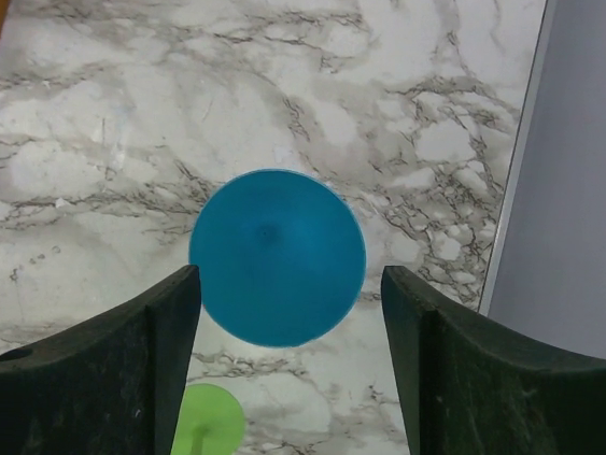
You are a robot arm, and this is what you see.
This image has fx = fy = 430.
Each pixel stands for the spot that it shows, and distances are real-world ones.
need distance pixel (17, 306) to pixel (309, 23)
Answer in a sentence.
Going straight from pixel (17, 306) to pixel (309, 23) covers 32.7 centimeters.
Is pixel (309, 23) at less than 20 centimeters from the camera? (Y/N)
N
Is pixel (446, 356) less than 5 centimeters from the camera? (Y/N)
N
